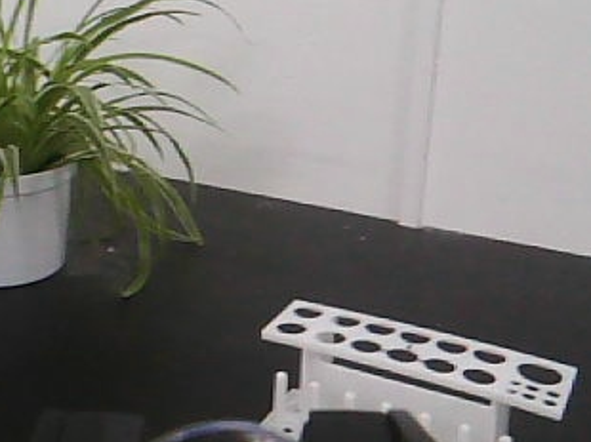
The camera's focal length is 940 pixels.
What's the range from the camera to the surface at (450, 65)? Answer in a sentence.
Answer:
The z-distance from the camera to the surface at (450, 65) is 116 centimetres.
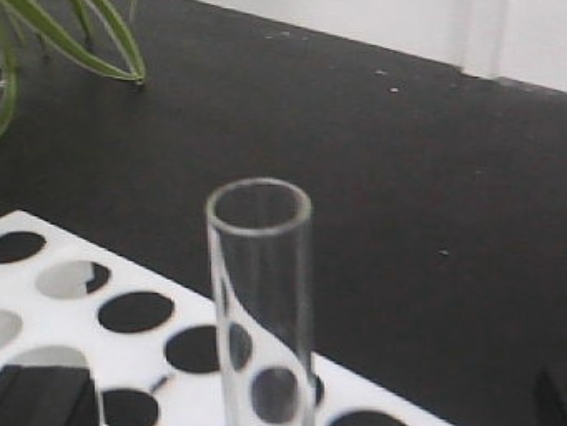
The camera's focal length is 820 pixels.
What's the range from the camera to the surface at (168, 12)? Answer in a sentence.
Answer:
The z-distance from the camera to the surface at (168, 12) is 85 centimetres.
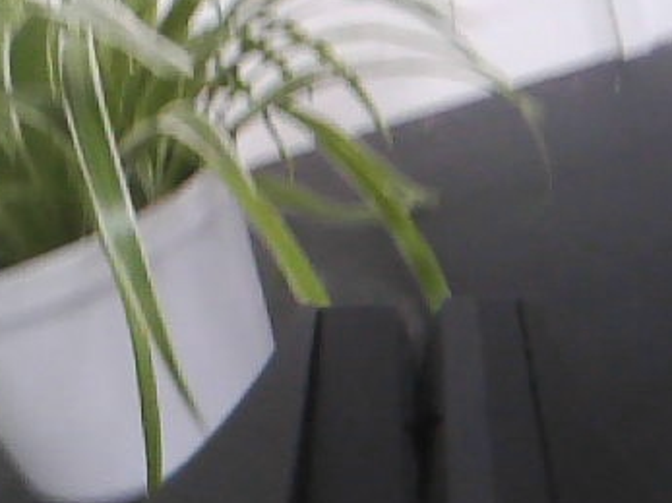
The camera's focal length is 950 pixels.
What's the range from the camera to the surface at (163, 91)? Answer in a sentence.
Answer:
The z-distance from the camera to the surface at (163, 91) is 48 centimetres.
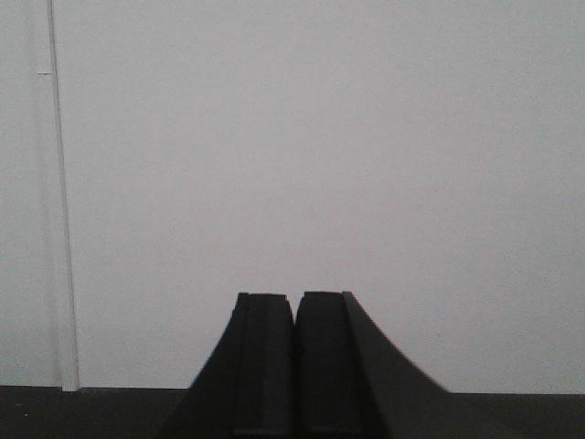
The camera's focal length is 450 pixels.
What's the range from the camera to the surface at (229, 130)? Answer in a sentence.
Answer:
The z-distance from the camera to the surface at (229, 130) is 76 centimetres.
